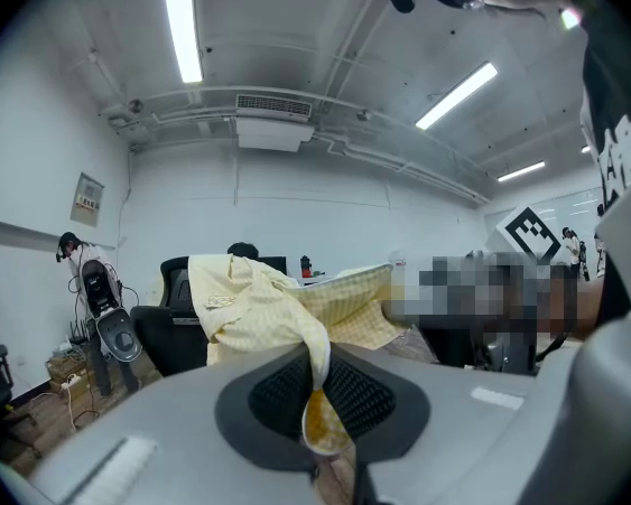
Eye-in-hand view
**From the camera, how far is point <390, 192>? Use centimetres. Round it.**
309 centimetres

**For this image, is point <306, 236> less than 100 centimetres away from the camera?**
Nope

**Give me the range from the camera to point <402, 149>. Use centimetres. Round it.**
294 centimetres

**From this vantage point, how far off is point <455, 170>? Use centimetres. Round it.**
346 centimetres

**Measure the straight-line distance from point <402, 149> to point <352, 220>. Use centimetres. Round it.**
196 centimetres

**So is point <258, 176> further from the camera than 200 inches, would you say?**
Nope

